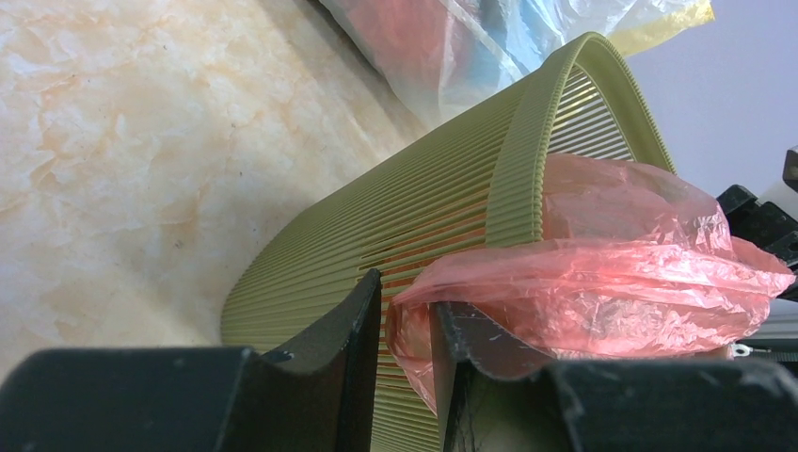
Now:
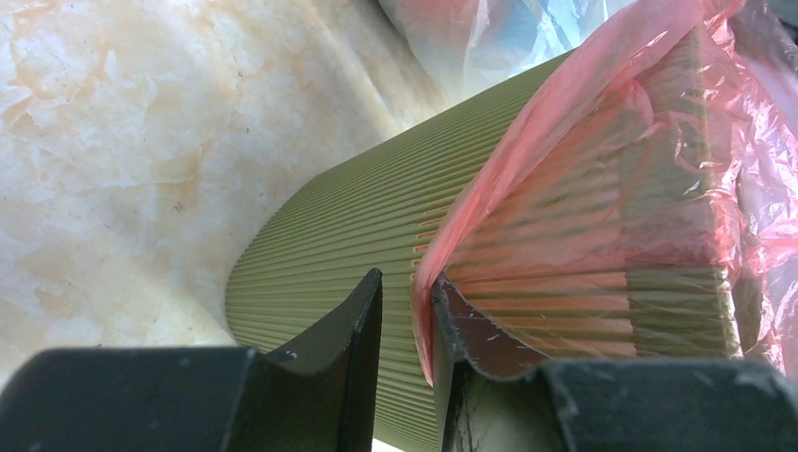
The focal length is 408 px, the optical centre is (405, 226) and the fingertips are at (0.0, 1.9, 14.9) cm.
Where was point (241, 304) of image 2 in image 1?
[236, 328]
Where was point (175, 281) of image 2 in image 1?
[176, 310]
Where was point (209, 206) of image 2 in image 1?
[206, 243]
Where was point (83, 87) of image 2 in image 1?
[97, 147]
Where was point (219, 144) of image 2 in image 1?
[215, 187]
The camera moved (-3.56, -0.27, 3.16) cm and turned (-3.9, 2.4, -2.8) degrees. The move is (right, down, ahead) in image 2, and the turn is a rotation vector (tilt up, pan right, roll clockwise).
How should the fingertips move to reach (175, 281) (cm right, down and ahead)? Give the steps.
In image 1: (176, 310)
Lens distortion: small
Corrected for the turn = (176, 310) rotated by (3.9, -2.4, 2.8) degrees = (152, 271)
Parallax in x = 152 - 175 = -23 px
Pixels from centre = 152 - 405 = -253 px
Depth = (focal length * move right - pixels from centre * move ahead) / parallax = (408 * (-3.56) - (-253) * 3.16) / (-23) = (-1452.48 - (-799.48)) / (-23) = -653 / (-23) = 28.4 cm
Right of the camera ~ -16.2 cm
Down from the camera ~ 3.9 cm
Offset = (right, down, depth) - fingertips = (-16.2, 3.9, 28.4) - (0.0, 1.9, 14.9) = (-16.2, 2.0, 13.5) cm
Between the fingers? no
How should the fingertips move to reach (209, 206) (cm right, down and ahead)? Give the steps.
In image 1: (206, 243)
Lens distortion: small
Corrected for the turn = (206, 243) rotated by (3.9, -2.4, 2.8) degrees = (184, 205)
Parallax in x = 184 - 209 = -25 px
Pixels from centre = 184 - 405 = -221 px
Depth = (focal length * move right - pixels from centre * move ahead) / parallax = (408 * (-3.56) - (-221) * 3.16) / (-25) = (-1452.48 - (-698.36)) / (-25) = -754.12 / (-25) = 30.2 cm
Right of the camera ~ -14.6 cm
Down from the camera ~ -1.4 cm
Offset = (right, down, depth) - fingertips = (-14.6, -1.4, 30.2) - (0.0, 1.9, 14.9) = (-14.6, -3.3, 15.3) cm
Between the fingers? no
